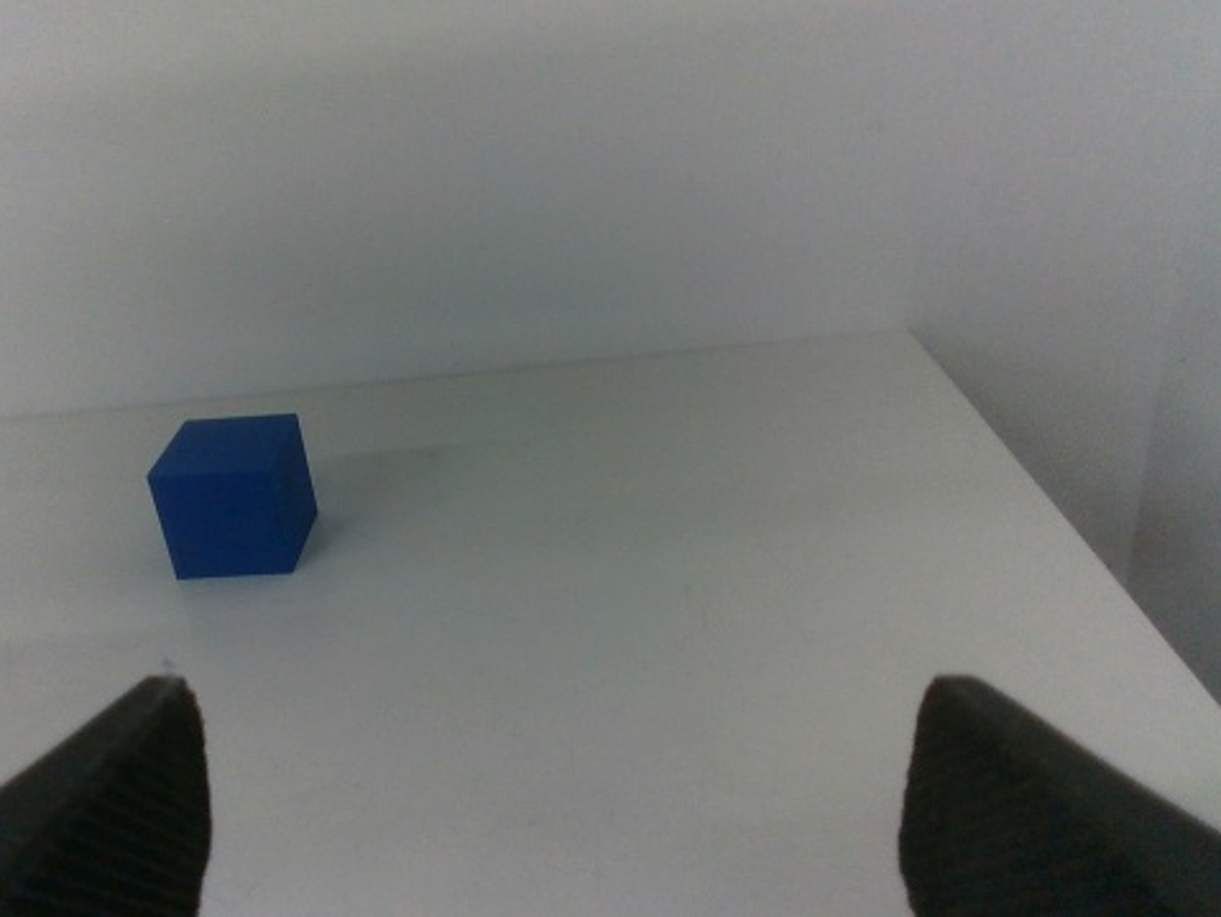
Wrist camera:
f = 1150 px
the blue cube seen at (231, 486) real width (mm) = 70
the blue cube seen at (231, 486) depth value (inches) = 18
